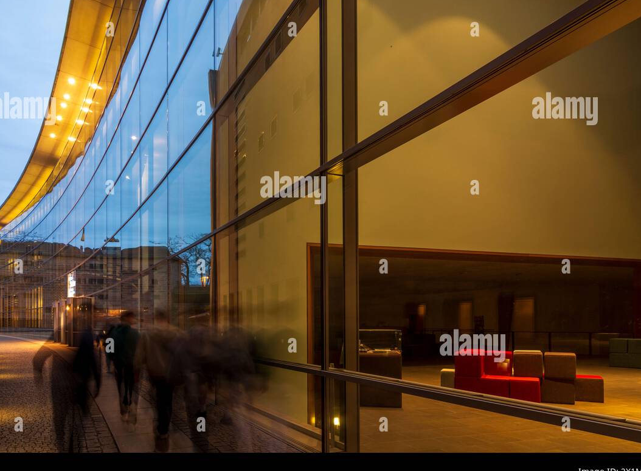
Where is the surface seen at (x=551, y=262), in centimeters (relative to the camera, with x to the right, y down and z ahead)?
(557, 64, 1442)

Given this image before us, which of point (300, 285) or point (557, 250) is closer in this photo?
point (300, 285)

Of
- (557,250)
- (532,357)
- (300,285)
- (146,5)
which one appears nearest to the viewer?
(300,285)

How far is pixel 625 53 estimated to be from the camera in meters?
7.13

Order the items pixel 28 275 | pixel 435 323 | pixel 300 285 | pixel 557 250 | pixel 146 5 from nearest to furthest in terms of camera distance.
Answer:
1. pixel 300 285
2. pixel 557 250
3. pixel 146 5
4. pixel 435 323
5. pixel 28 275

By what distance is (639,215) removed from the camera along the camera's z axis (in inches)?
460

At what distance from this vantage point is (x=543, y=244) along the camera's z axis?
44.0 feet

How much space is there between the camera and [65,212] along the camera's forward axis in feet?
117

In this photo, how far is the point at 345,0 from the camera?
6233 mm

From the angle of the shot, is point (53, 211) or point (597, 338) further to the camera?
point (53, 211)

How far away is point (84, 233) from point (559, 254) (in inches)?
939

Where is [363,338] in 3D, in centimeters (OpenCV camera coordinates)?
(71, 169, 971)

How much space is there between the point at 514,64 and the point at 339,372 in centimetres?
353

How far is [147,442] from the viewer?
792 centimetres

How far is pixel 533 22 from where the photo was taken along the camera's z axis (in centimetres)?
374

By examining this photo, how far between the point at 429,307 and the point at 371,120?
28.5m

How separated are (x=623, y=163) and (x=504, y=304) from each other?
79.4 feet

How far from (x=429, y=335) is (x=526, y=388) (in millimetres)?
15179

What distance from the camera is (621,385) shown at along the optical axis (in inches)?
499

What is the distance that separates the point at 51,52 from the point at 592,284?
28770 mm

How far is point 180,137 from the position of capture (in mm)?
12950

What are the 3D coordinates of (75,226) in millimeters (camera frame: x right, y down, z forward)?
(-13691, -505, 32017)

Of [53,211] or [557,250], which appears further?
[53,211]
